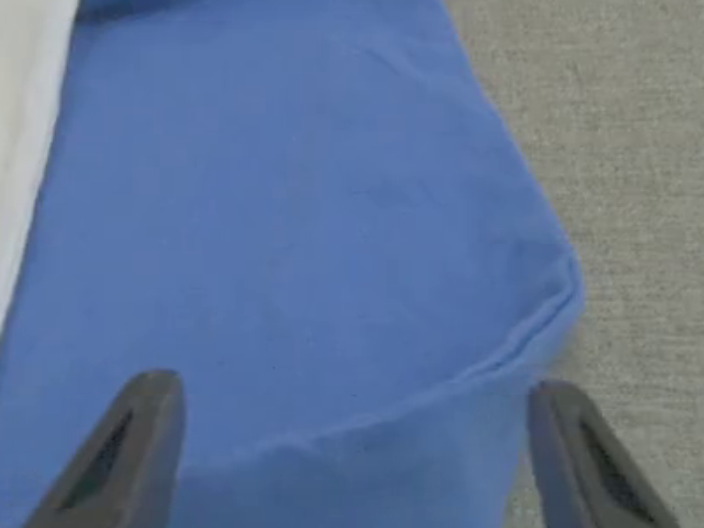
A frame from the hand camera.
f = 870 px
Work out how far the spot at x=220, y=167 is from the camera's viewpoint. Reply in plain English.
Depth: 20.6 cm.
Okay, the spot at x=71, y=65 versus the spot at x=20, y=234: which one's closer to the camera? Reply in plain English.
It looks like the spot at x=20, y=234 is nearer.
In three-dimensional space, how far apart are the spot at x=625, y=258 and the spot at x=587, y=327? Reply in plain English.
That's roughly 2.1 cm.
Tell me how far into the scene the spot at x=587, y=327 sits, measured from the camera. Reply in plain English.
Depth: 16.7 cm.
